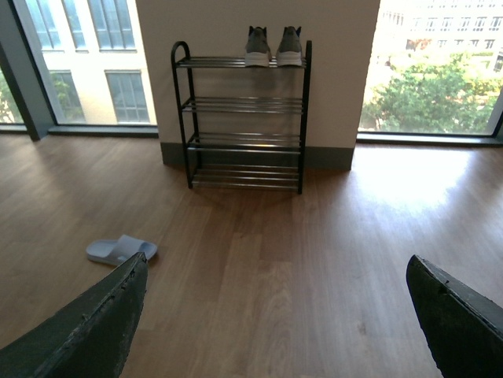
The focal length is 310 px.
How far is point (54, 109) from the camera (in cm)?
177.1
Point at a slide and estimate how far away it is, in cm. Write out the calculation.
Location: (119, 249)
Edges: (87, 257), (153, 243)
Size in pixels = sqrt((153 - 87)^2 + (257 - 243)^2) = 67 px
Actual size: about 19.2 cm
Depth = focal length * actual size / size in pixels = 310 * 19.2 / 67 = 88.8 cm
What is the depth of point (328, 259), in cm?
93.4
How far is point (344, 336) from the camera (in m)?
0.721
